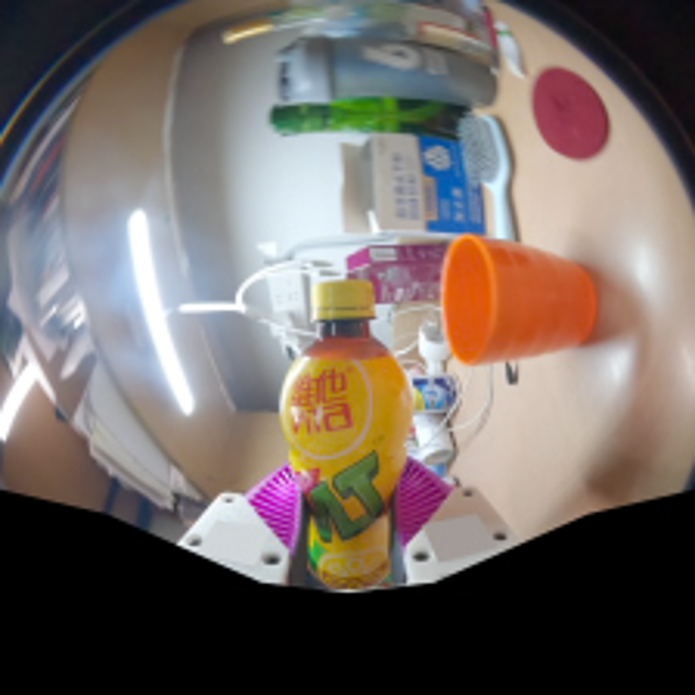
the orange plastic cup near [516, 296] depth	4.2 inches
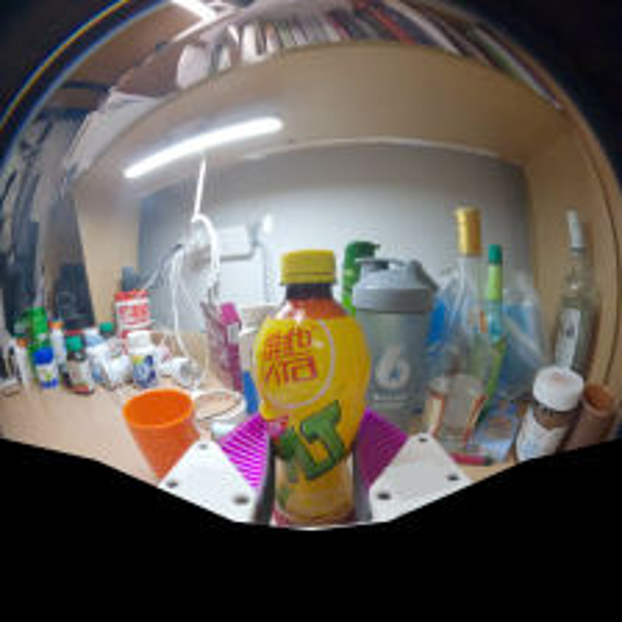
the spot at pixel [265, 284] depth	22.7 inches
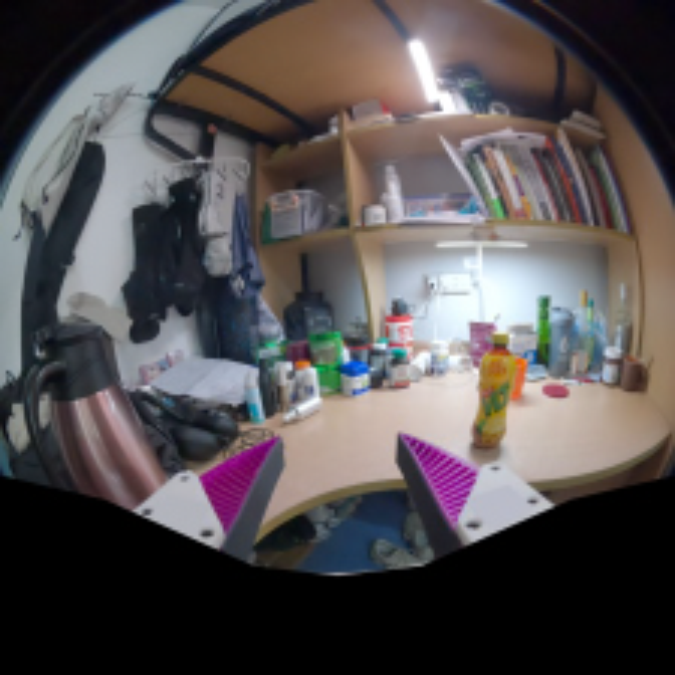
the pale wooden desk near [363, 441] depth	19.2 inches
